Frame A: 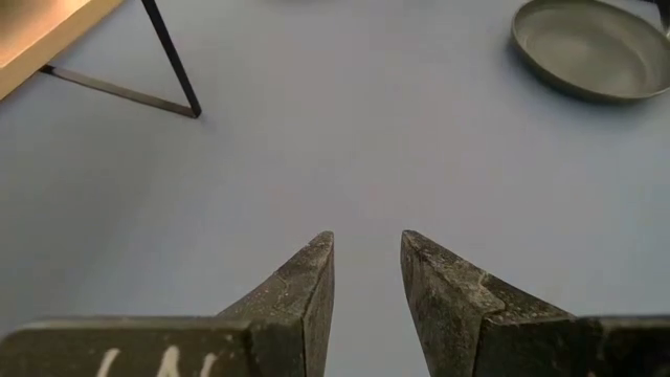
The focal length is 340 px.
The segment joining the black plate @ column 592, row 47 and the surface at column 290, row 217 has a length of 0.449 m.
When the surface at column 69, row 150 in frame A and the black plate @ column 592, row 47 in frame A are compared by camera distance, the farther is the black plate @ column 592, row 47 in frame A.
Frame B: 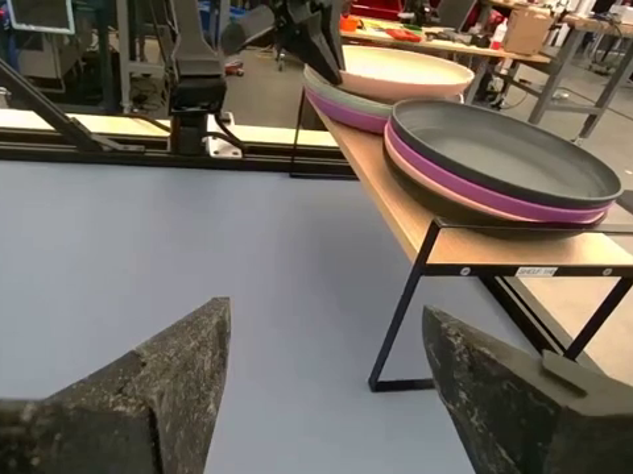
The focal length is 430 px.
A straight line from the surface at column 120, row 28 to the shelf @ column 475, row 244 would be 2.680 m long.
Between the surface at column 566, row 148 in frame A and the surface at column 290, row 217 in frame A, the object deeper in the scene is the surface at column 566, row 148 in frame A.
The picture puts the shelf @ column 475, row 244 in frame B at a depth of 0.333 m.
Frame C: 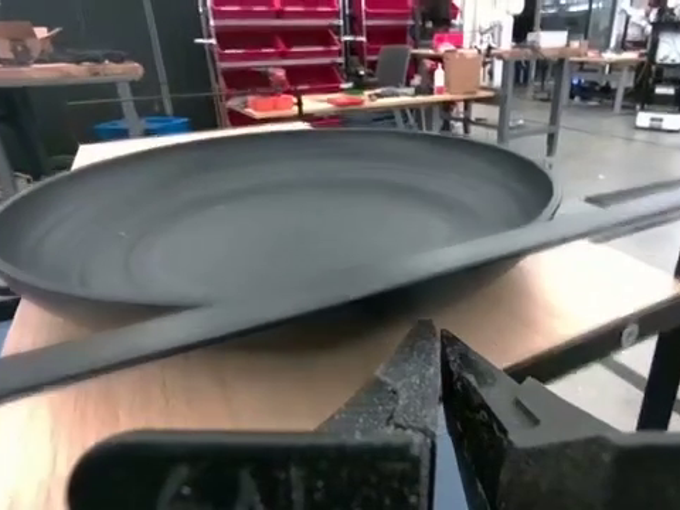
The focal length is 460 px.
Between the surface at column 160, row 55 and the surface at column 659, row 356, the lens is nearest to the surface at column 659, row 356.
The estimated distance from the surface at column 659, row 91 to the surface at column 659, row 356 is 6.101 m.
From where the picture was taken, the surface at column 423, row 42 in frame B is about 2.884 m away.
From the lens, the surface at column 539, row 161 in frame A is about 0.340 m away.
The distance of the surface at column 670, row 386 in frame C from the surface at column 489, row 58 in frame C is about 3.474 m.
